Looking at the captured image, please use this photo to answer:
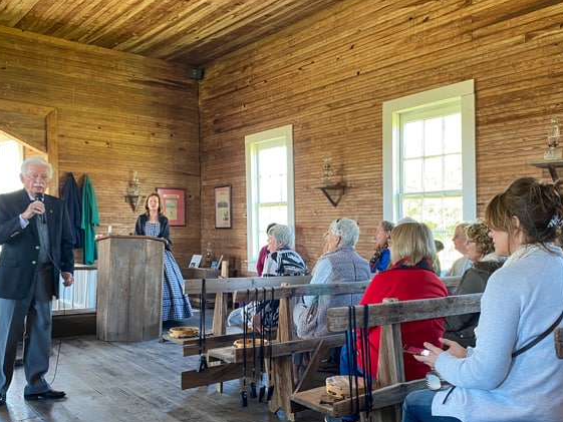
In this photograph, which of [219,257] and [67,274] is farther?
[219,257]

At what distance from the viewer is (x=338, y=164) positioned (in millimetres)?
6602

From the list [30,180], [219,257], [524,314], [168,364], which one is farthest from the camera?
[219,257]

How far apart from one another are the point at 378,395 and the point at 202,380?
1.58 meters

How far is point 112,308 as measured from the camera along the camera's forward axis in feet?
19.4

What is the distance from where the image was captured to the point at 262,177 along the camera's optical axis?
8.00m

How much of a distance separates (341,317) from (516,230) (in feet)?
2.50

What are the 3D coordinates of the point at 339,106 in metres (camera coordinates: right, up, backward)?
(0.67, 1.19, -6.60)

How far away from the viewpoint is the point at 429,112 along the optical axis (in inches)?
225

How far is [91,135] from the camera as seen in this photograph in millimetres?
8010

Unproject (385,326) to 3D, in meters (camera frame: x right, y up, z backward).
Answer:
(0.46, -0.51, -2.51)

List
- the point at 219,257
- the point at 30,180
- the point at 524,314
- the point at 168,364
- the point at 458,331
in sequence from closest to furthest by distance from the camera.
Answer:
the point at 524,314, the point at 458,331, the point at 30,180, the point at 168,364, the point at 219,257

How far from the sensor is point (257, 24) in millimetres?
7255

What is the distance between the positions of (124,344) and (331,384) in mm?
3822

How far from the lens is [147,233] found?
22.5ft

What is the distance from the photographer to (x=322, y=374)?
4296 millimetres

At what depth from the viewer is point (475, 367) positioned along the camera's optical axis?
64.6 inches

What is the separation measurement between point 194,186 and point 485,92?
5077 mm

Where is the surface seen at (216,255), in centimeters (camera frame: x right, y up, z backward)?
(-99, -67, -873)

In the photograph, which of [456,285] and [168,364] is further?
[168,364]

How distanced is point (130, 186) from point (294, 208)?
8.47 feet

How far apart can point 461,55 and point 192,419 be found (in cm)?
395

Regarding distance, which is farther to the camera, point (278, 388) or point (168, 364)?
point (168, 364)
